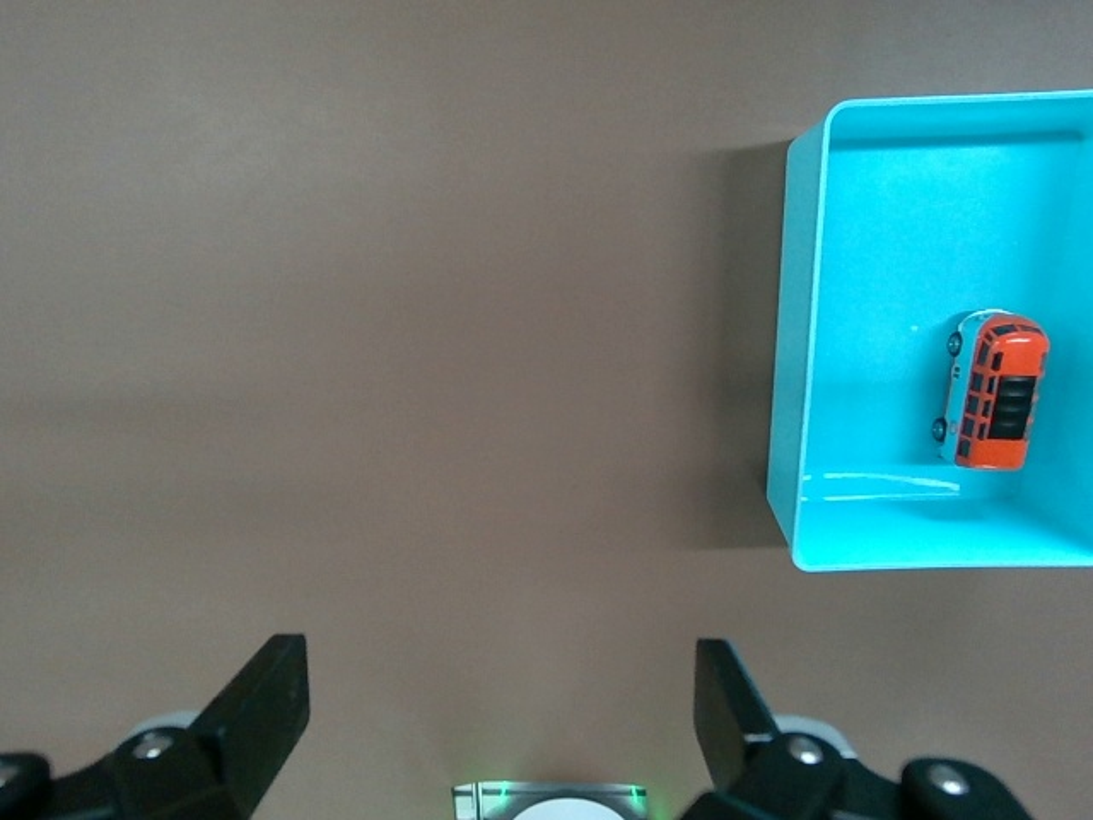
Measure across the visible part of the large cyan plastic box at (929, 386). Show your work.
Real size ~ 31.9 cm
Edge pixels: (929, 98), (929, 566)
Size in pixels = 566 - 98 = 468 px
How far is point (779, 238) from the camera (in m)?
0.52
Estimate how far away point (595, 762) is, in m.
0.66
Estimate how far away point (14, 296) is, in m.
0.54
